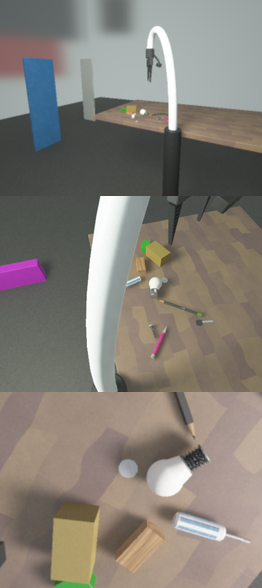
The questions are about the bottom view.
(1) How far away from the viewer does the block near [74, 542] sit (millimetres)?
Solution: About 355 millimetres
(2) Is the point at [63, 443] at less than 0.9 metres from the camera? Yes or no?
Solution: Yes
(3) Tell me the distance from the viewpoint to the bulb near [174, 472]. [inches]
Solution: About 13.0 inches
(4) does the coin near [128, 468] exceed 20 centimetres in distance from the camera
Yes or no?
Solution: Yes
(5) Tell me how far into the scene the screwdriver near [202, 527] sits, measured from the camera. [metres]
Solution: About 0.371 metres
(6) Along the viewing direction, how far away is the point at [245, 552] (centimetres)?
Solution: About 40.4 centimetres
